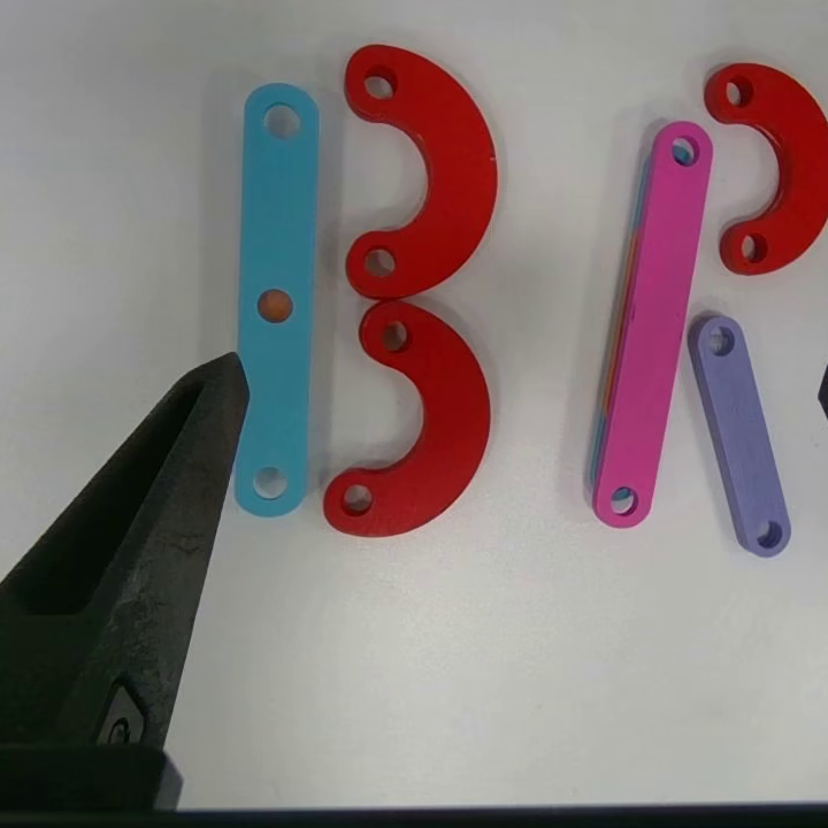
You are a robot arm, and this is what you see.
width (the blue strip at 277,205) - 20 millimeters
